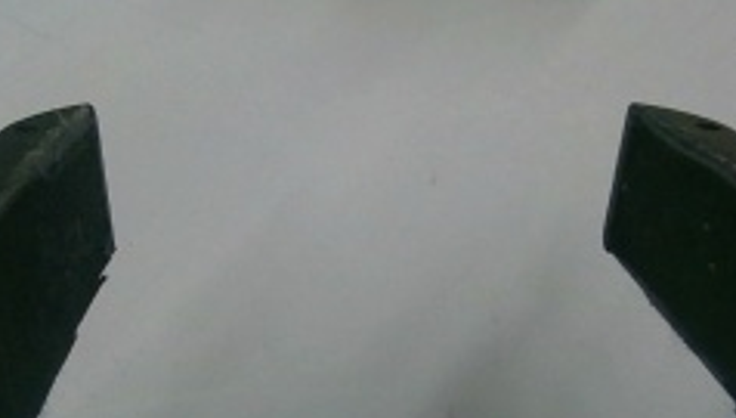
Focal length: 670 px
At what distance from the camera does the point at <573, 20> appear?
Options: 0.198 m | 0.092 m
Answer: 0.198 m
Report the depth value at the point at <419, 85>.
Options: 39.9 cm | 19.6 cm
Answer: 19.6 cm
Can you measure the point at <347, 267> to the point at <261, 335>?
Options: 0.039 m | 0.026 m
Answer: 0.026 m
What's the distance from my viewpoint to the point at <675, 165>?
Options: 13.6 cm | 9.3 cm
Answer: 9.3 cm
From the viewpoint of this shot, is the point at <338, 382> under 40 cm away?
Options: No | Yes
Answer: Yes
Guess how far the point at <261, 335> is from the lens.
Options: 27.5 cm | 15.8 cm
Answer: 15.8 cm
